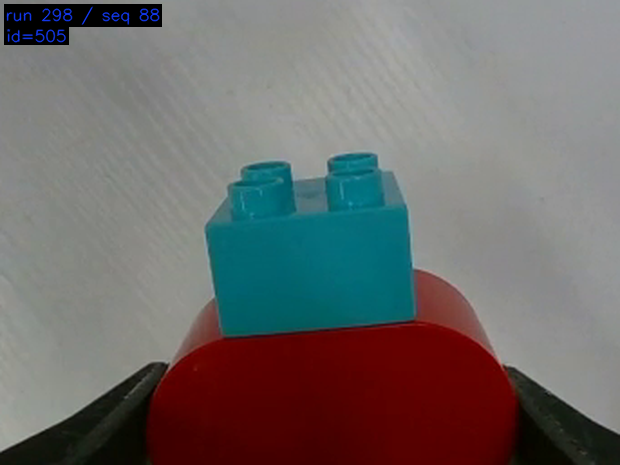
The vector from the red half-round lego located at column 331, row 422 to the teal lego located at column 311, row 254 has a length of 29 mm.
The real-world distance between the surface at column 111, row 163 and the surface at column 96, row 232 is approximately 21 mm.
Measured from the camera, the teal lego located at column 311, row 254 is 109 mm away.
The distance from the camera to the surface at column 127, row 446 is 112 mm.
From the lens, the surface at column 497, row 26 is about 226 mm away.
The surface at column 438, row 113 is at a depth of 224 mm.
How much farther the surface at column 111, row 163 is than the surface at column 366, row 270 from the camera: 107 mm.
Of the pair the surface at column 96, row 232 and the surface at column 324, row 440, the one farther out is the surface at column 96, row 232.
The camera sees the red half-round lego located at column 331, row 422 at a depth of 115 mm.
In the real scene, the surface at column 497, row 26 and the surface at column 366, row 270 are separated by 146 mm, point to point.
